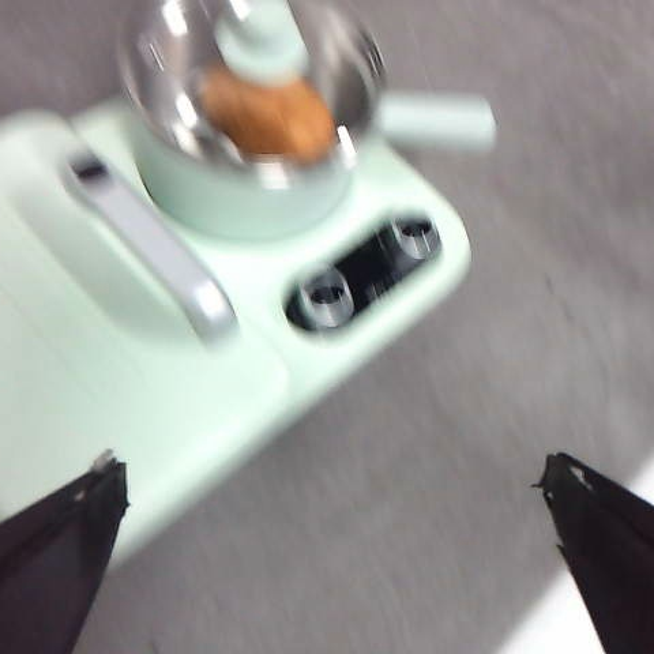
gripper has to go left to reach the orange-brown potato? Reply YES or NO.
YES
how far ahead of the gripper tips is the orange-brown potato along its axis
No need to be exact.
approx. 282 millimeters
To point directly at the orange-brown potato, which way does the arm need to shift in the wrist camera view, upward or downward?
up
